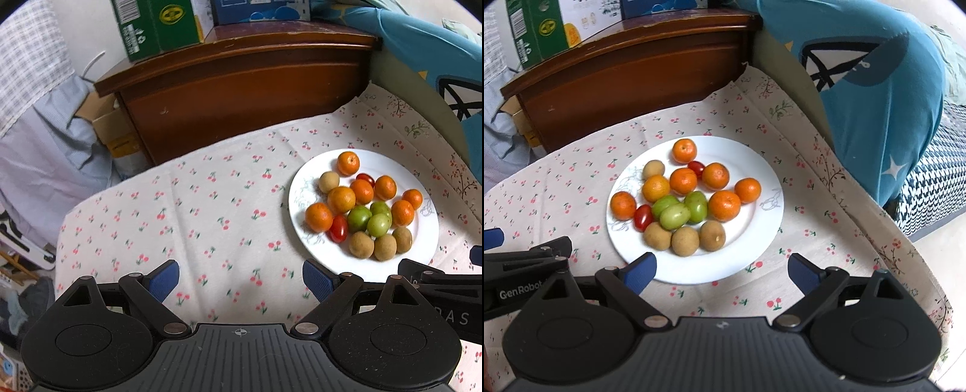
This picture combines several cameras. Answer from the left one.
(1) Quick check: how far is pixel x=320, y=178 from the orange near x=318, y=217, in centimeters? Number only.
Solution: 6.7
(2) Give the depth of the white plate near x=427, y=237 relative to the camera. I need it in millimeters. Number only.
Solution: 202
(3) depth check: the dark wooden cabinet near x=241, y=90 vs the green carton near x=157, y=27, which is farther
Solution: dark wooden cabinet
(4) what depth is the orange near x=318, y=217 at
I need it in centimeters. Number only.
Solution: 21.8
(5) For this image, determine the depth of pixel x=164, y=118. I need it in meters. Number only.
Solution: 0.352
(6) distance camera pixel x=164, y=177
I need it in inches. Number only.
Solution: 13.1
